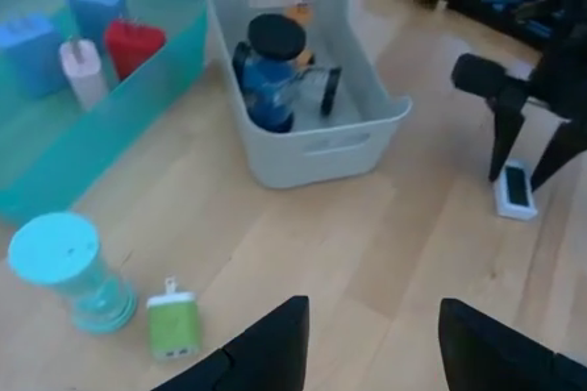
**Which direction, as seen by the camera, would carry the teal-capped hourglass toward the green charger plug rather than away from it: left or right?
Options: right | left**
right

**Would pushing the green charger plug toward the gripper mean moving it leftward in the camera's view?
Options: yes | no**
no

